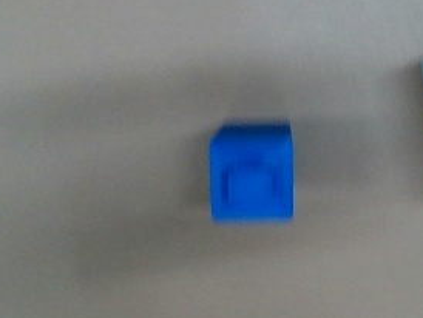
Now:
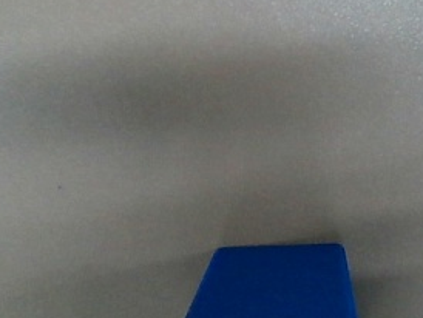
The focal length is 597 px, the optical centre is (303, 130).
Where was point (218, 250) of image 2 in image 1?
[224, 122]
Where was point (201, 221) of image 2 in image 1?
[215, 107]
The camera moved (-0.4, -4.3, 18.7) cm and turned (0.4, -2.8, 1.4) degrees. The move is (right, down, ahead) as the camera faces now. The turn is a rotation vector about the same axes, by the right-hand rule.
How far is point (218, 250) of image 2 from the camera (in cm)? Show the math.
In image 1: (224, 122)
Lens distortion: small
Corrected for the turn = (224, 122) rotated by (-0.4, 2.8, -1.4) degrees = (253, 128)
Disparity in y = 128 - 250 = -122 px
Pixels from centre = 128 - 130 = -2 px
Depth = (focal length * move down - pixels from centre * move ahead) / disparity = (597 * (-4.3) - (-2) * 18.7) / (-122) = (-2567.1 - (-37.4)) / (-122) = -2529.7 / (-122) = 20.7 cm
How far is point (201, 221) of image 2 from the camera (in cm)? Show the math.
In image 1: (215, 107)
Lens distortion: small
Corrected for the turn = (215, 107) rotated by (-0.4, 2.8, -1.4) degrees = (244, 113)
Disparity in y = 113 - 221 = -108 px
Pixels from centre = 113 - 130 = -17 px
Depth = (focal length * move down - pixels from centre * move ahead) / disparity = (597 * (-4.3) - (-17) * 18.7) / (-108) = (-2567.1 - (-317.9)) / (-108) = -2249.2 / (-108) = 20.8 cm
